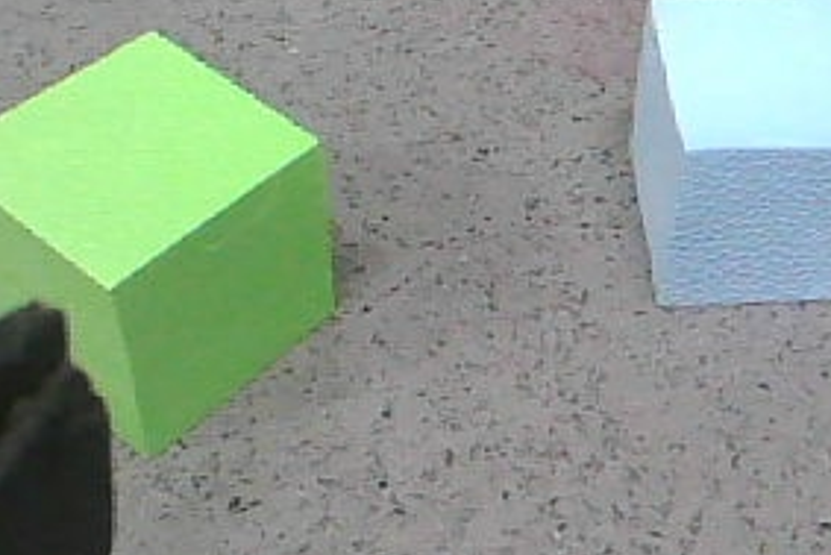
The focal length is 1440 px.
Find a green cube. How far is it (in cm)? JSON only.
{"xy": [145, 201], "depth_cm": 31.5}
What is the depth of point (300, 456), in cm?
34.1
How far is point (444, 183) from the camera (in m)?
0.410
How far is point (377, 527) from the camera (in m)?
0.330
